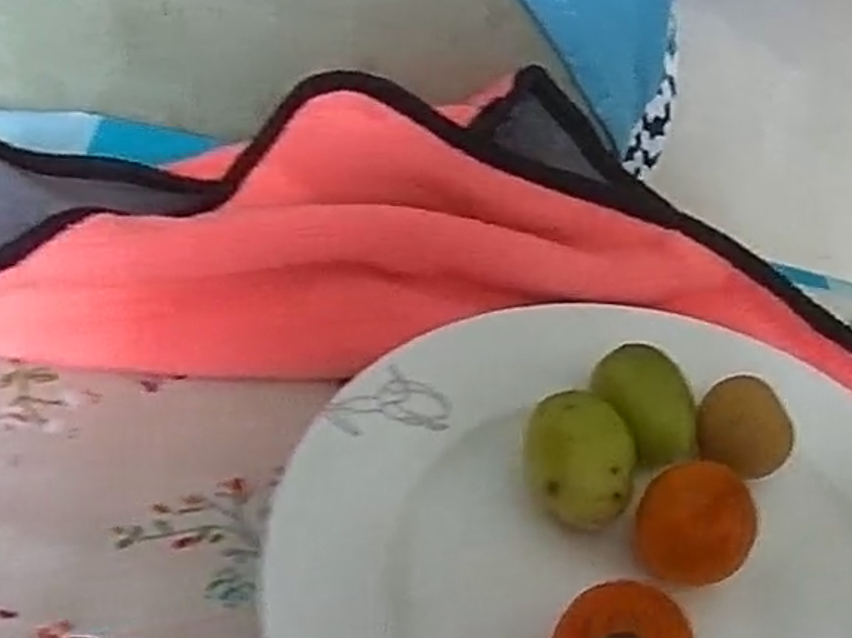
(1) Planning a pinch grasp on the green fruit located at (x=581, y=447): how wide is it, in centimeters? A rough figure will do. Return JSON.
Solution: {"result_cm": 3}
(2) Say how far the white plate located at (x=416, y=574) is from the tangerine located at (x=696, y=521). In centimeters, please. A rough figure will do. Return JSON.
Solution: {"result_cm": 7}
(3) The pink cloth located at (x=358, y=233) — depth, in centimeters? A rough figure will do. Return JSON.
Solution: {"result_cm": 31}
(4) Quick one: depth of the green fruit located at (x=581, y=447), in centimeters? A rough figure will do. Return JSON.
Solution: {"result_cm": 27}
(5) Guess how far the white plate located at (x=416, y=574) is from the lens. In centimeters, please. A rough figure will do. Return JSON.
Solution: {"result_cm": 27}
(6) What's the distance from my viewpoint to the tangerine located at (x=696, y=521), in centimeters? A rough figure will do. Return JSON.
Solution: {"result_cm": 26}
